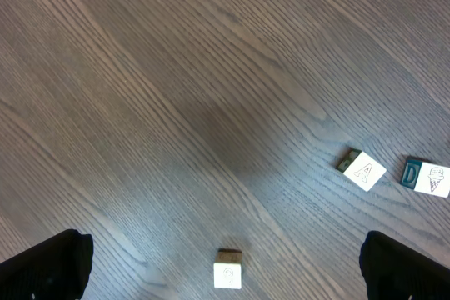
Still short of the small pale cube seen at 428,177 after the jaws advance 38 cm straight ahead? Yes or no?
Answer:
no
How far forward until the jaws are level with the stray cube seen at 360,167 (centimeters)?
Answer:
approx. 16.5 cm
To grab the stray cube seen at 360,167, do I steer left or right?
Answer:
right
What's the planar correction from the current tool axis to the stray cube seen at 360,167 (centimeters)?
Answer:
right: 14.6 cm, down: 6.3 cm
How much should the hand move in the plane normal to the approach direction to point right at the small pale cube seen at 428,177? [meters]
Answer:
right: 0.210 m, down: 0.068 m
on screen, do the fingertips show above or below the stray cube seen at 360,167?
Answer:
below
